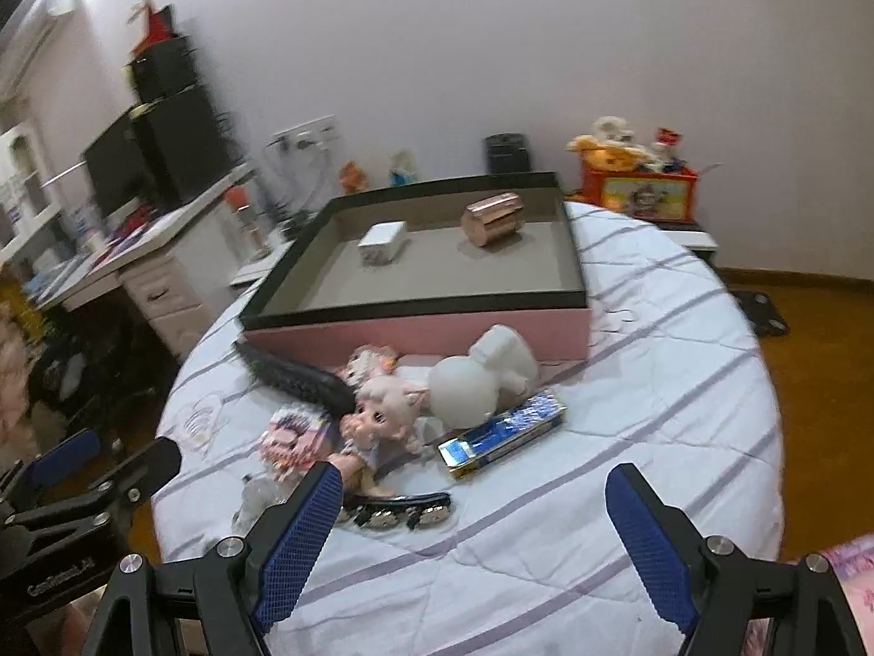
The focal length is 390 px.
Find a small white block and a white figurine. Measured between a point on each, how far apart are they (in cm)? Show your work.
Small white block: pixel (383, 242), depth ≈ 38.7 cm
White figurine: pixel (484, 381), depth ≈ 22.7 cm
Offset in the image plane ≈ 17.1 cm
Depth offset = 38.7 - 22.7 = 16.0 cm
Total distance = sqrt(offset in the image plane^2 + depth offset^2) = sqrt(17.1^2 + 16.0^2) = 23.4 cm
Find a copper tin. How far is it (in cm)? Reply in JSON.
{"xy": [487, 220], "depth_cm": 36.5}
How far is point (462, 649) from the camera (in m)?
0.153
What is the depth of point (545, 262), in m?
0.359
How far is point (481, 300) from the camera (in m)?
0.249
